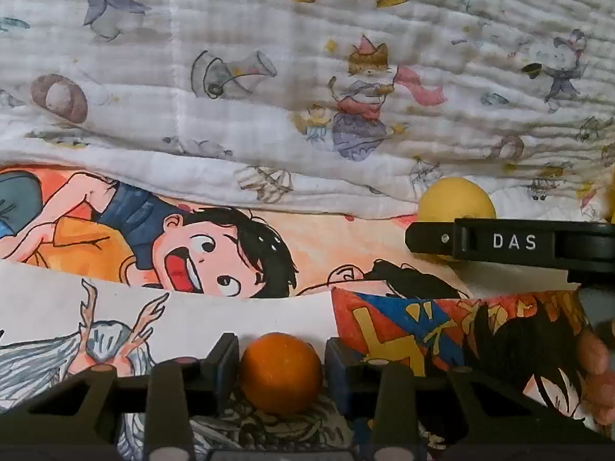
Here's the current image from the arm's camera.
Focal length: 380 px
**Question:** How far does the camera sit from the white quilted blanket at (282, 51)? A rough figure will do. Reply in plain English.
**Answer:** Somewhere near 19 cm.

**Question:** Distance, the small orange at (279, 367) to the white quilted blanket at (282, 51)? A rough figure will do. Reply in plain English.
**Answer:** My estimate is 16 cm.

**Question:** How much distance separates the camera from the small orange? A rough figure will do. Reply in plain English.
**Answer:** It's roughly 14 cm from the lens.

**Question:** Tell me if the small orange would slide into a 1 cm opening without touching the sides. Reply YES or NO.
**Answer:** NO

